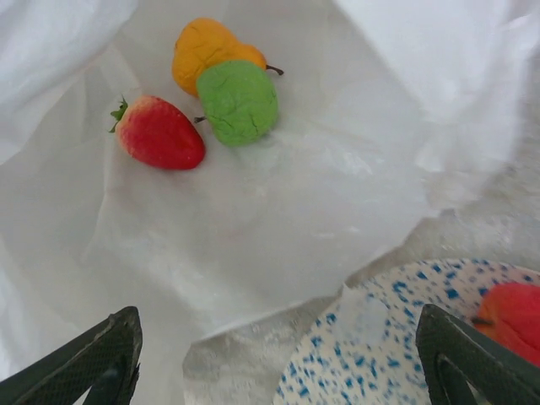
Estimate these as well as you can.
Would packing the red strawberry near (156, 134) away shrink the tally of items left of the gripper in the camera's view?
[A] no [B] yes
[B] yes
Before grasping, the arm should get the plastic bag near (398, 94) into the image centre. Should the camera yaw left or right?
[A] left [B] right
[B] right
